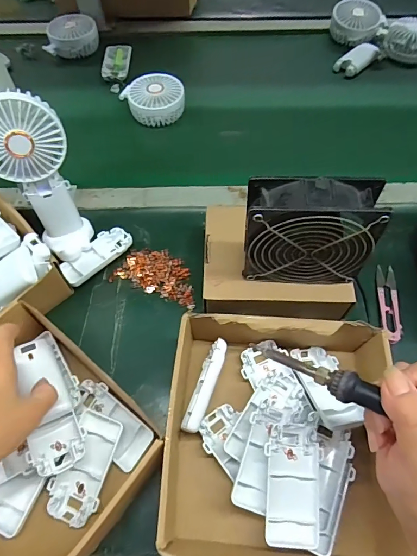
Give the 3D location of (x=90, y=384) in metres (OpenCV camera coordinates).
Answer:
(-0.121, 0.110, 0.395)

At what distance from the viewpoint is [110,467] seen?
0.363m

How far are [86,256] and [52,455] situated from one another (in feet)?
0.776

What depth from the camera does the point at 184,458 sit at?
14.87 inches

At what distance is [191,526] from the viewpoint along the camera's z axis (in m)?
0.352

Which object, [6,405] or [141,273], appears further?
[141,273]

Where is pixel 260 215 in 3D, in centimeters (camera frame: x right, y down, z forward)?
(4.4, -5.3, 32.4)

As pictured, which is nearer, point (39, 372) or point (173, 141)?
point (39, 372)

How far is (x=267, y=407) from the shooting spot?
36.0 centimetres

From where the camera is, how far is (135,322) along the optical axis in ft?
1.485

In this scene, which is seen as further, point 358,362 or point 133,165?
point 133,165

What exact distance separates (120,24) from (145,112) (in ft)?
0.995

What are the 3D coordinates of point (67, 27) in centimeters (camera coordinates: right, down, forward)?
(-25.6, -45.5, 69.7)

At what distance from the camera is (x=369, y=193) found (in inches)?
13.31

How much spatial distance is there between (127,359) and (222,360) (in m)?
0.115

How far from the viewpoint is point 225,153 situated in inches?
25.34

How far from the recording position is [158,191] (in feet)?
1.779

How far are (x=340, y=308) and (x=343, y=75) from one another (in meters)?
0.501

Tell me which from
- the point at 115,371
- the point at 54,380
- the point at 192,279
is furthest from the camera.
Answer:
the point at 192,279

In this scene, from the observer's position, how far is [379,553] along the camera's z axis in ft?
1.116

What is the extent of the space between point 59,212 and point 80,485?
298 mm

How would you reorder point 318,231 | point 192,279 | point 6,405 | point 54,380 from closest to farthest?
point 6,405, point 318,231, point 54,380, point 192,279

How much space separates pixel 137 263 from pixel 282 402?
24.0 cm
